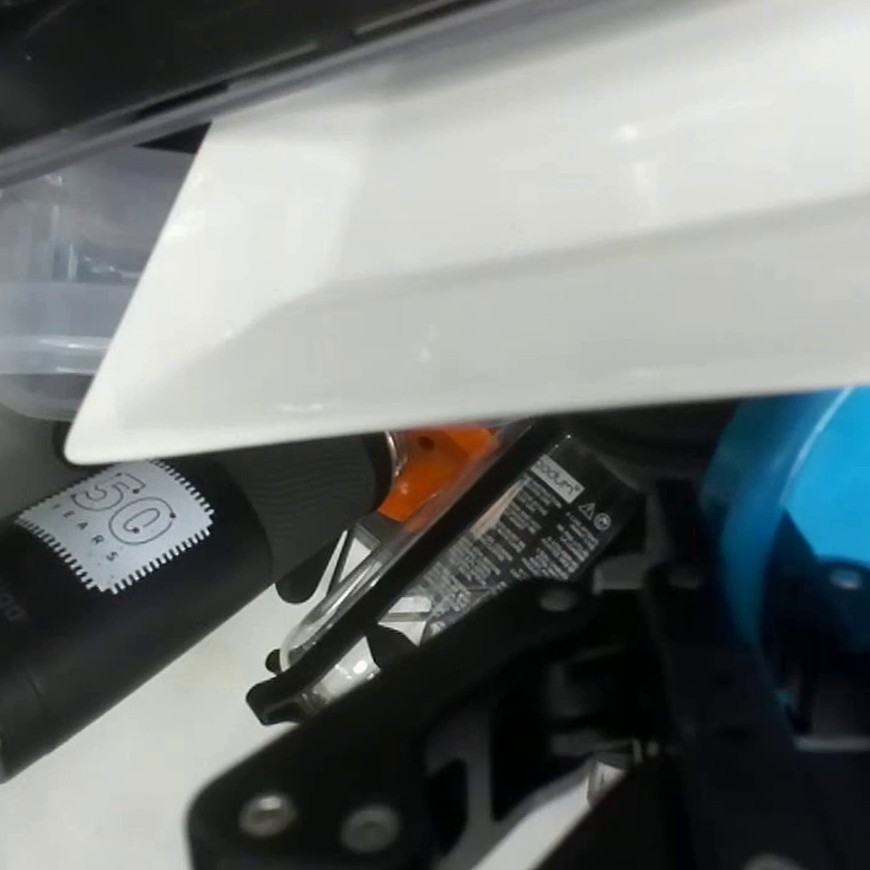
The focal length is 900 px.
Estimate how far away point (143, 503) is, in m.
0.320
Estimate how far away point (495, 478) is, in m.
0.341
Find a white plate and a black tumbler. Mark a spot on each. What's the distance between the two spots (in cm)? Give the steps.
White plate: at (686, 192), depth ≈ 14.7 cm
Black tumbler: at (47, 613), depth ≈ 28.6 cm
Difference across the image ≈ 20.7 cm
Depth difference = 28.6 - 14.7 = 13.9 cm
Distance = √(difference across the image² + depth difference²) = √(20.7² + 13.9²) = 24.9 cm
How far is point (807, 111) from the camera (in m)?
0.143
